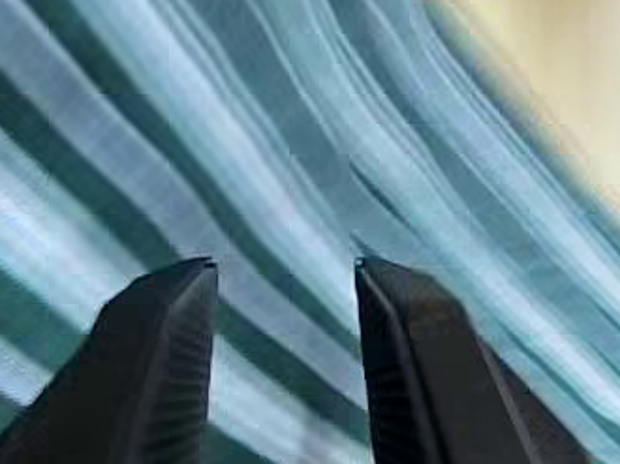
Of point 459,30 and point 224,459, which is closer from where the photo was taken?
point 224,459

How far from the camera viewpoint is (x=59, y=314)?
0.106 metres

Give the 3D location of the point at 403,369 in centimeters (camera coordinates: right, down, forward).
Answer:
(1.1, 1.6, 6.7)

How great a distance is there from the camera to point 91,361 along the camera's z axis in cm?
6.7

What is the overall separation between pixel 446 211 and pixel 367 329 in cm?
10.4

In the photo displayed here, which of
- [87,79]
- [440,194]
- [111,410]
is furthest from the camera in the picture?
[440,194]

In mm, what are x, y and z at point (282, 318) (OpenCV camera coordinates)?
(-6, 20, 134)

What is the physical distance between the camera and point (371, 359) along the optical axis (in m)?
0.081

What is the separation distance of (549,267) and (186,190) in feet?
0.455

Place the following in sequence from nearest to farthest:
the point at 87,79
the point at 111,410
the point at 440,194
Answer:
the point at 111,410 < the point at 87,79 < the point at 440,194

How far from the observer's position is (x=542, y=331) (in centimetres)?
19.5

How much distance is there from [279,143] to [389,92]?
5.0 centimetres

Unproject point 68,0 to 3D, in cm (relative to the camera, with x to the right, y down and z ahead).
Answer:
(-4.9, -4.7, 11.4)

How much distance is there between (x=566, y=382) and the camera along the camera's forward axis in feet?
0.641

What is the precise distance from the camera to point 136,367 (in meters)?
0.065

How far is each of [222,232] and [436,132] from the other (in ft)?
0.291

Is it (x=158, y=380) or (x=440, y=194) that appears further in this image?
(x=440, y=194)

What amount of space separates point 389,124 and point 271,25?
48 mm

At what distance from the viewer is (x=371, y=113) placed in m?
0.168

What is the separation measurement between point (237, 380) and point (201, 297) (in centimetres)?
4.2

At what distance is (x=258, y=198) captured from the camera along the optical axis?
0.137 m

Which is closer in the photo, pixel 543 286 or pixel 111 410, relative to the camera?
pixel 111 410

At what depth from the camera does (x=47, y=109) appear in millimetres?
111
